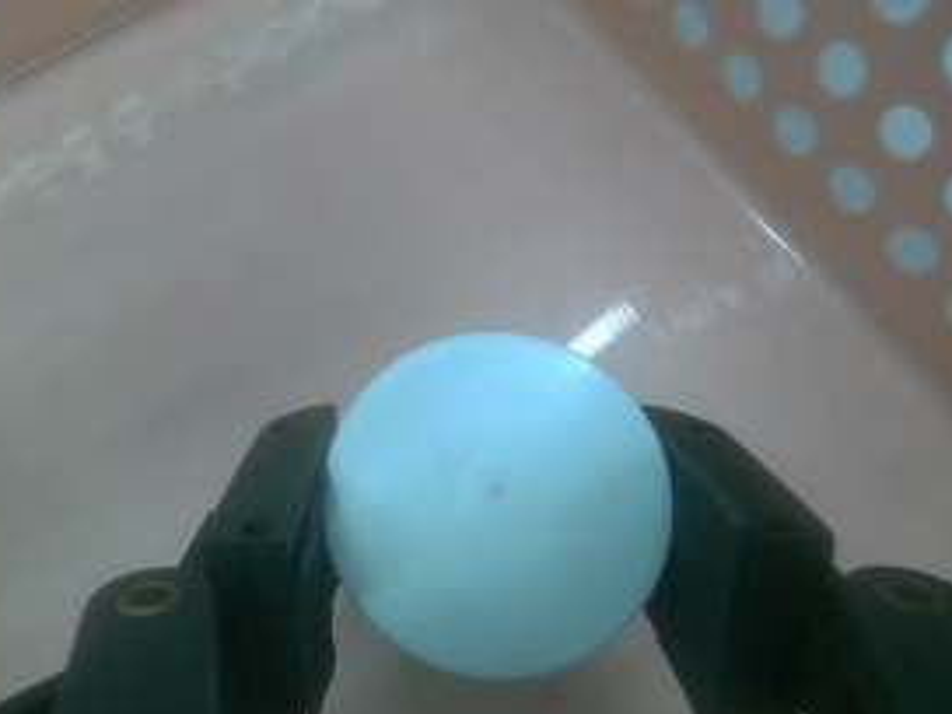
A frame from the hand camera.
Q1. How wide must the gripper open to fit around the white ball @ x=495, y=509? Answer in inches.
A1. about 1.4 inches

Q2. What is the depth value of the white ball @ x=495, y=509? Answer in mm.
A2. about 74 millimeters

